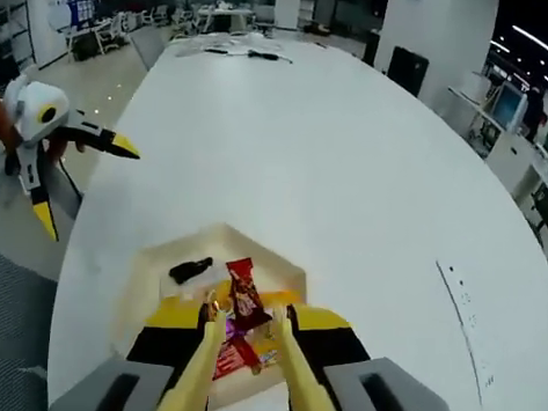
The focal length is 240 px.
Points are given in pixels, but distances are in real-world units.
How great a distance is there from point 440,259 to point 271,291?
30.6cm

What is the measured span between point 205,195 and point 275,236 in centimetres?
12.8

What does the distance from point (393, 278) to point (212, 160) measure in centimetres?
36.2

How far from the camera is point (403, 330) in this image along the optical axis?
10.40 inches

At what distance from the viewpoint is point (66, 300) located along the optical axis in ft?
0.70

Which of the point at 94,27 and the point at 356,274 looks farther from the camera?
the point at 94,27

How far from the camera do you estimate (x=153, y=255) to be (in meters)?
0.26

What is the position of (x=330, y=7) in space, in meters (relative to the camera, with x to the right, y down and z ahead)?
(1.456, -4.520, 4.169)

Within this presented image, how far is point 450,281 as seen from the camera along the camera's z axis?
12.66 inches

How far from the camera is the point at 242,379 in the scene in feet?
0.66

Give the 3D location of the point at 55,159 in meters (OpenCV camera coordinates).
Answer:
(-0.344, -0.072, 0.267)

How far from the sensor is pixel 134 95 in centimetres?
59.4

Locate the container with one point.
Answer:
(152, 268)

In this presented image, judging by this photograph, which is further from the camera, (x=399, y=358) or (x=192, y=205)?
(x=192, y=205)

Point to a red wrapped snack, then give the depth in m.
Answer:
[243, 287], 0.255 m

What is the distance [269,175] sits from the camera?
42.3 cm

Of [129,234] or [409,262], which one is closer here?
[129,234]

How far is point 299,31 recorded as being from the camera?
15.688 ft

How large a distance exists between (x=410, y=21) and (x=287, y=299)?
3098 millimetres
